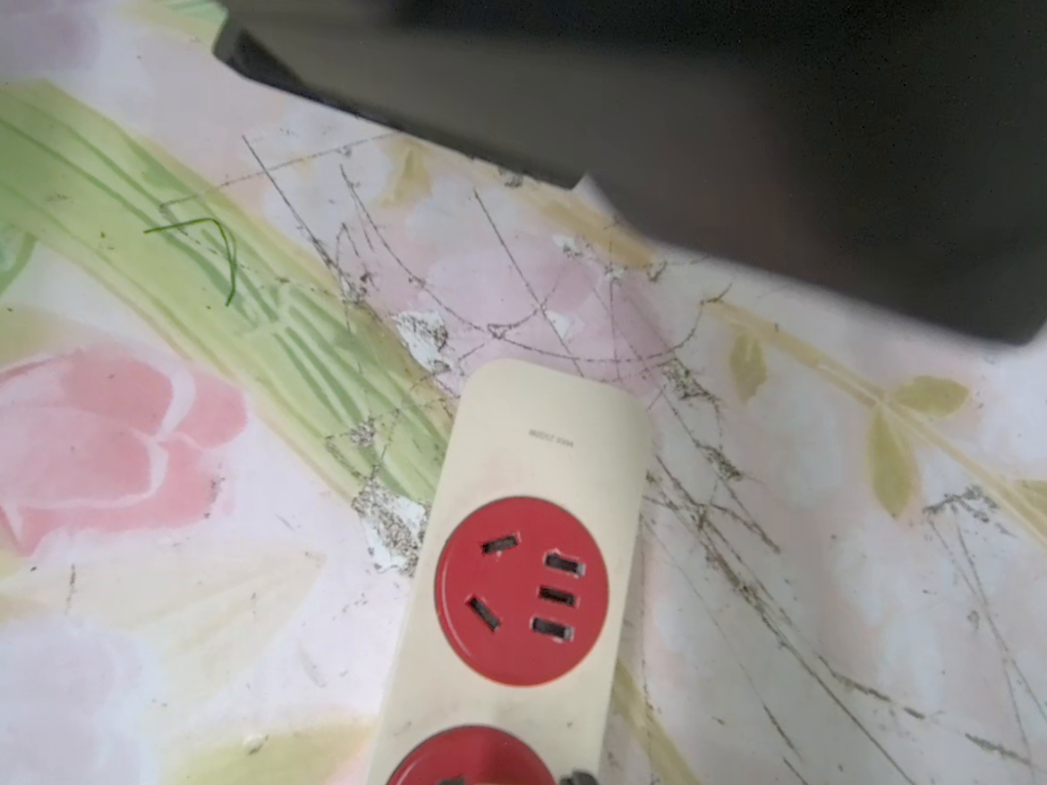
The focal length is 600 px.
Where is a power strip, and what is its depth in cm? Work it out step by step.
Position in the image: (506, 653)
Edge pixels: (391, 681), (603, 735)
Apparent size = √((603 − 391)² + (735 − 681)²) = 219 px
Real size ≈ 4.4 cm
Distance = focal length × real size ÷ apparent size = 600 × 4.4 ÷ 219 = 12.1 cm
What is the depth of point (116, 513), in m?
0.150
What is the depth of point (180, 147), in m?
0.177
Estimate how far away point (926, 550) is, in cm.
17.3
